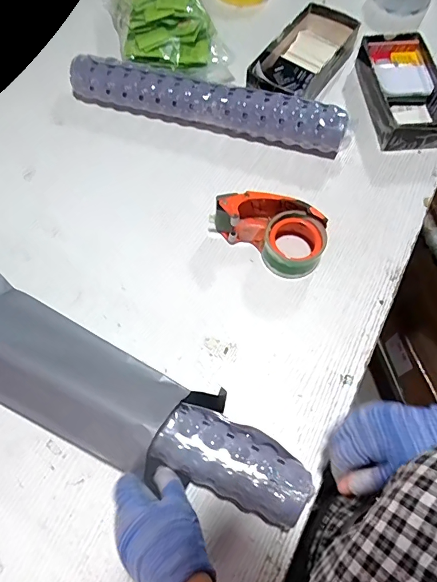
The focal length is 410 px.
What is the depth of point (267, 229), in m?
0.553
